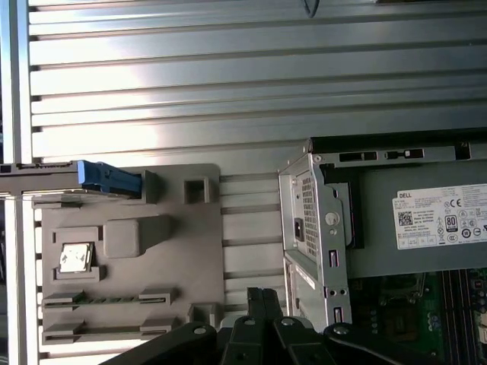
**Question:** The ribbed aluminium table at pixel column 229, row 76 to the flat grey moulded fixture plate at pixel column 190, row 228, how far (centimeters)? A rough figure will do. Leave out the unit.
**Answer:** 20

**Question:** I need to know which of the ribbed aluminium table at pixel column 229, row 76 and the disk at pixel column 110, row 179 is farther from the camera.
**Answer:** ribbed aluminium table

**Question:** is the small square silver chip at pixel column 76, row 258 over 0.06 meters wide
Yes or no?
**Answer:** No

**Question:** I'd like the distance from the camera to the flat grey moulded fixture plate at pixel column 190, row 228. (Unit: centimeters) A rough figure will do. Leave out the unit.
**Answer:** 37

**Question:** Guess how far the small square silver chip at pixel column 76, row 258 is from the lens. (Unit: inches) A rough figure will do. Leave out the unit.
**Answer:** 14

